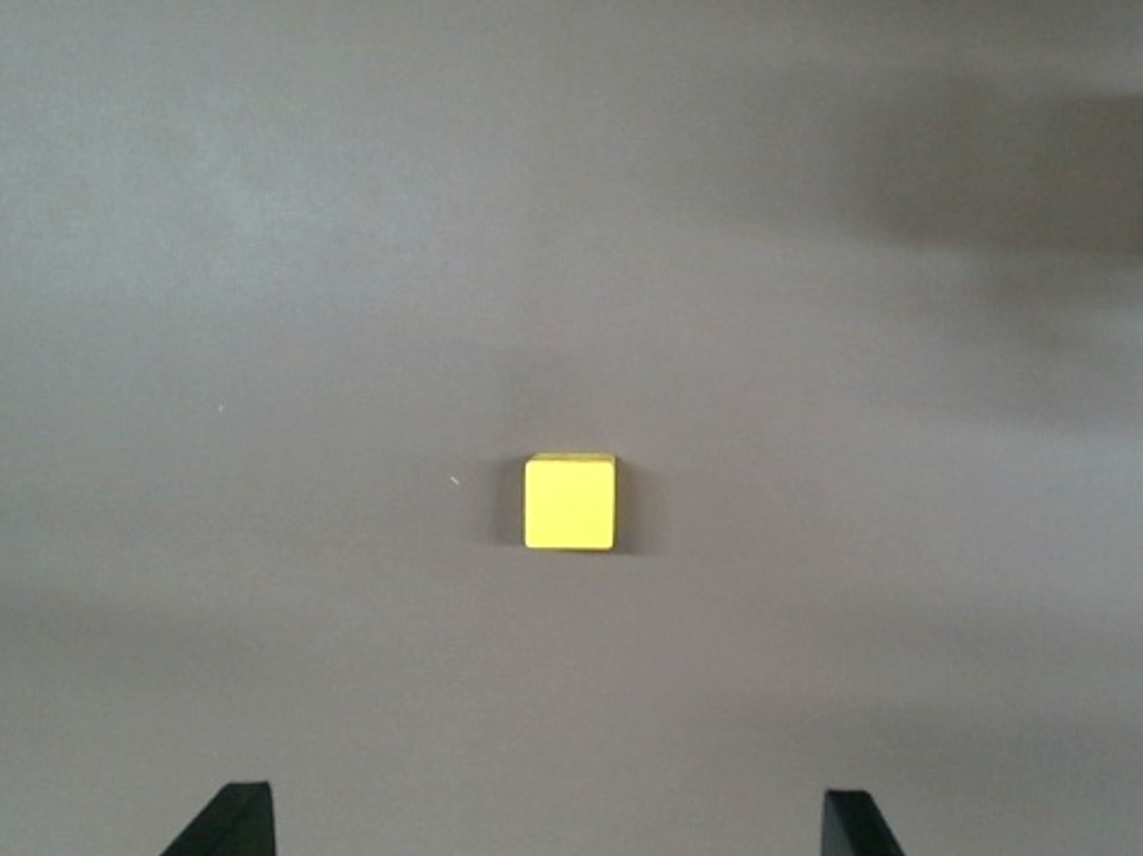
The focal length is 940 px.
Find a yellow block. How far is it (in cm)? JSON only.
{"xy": [572, 488], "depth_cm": 52.1}
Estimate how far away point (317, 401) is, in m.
0.57
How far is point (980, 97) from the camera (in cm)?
54.0
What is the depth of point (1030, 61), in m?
0.54
